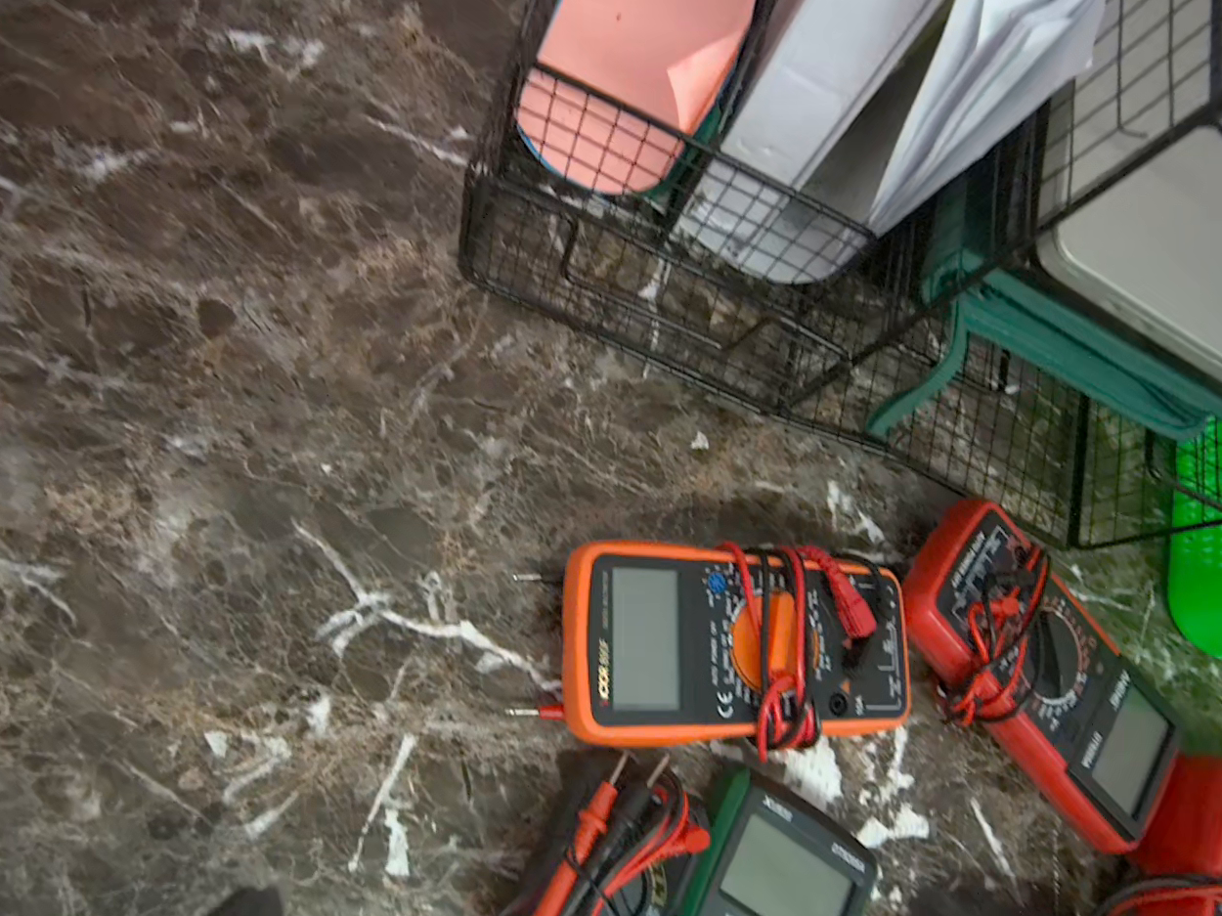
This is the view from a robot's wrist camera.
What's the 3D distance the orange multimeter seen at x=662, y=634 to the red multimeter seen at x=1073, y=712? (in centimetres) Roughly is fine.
24 cm

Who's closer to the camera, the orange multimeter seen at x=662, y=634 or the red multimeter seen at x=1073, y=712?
the orange multimeter

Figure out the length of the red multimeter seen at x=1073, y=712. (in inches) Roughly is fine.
7 in

